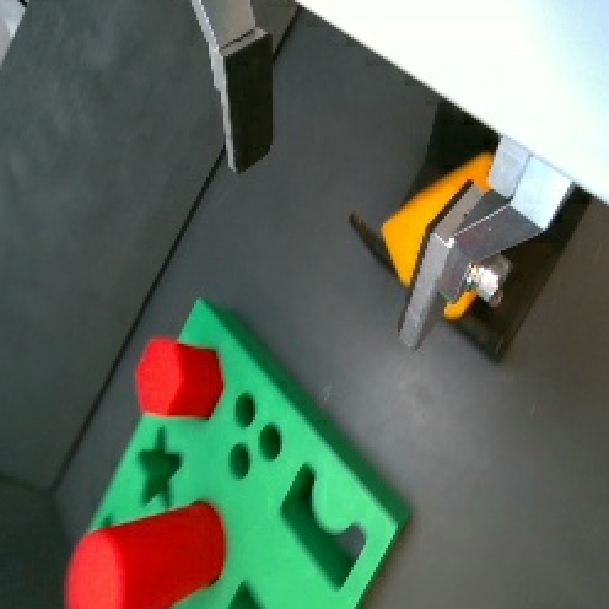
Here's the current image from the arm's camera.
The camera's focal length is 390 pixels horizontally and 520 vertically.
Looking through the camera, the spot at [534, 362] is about 282 mm away.
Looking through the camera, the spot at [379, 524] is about 265 mm away.
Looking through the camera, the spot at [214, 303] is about 420 mm away.
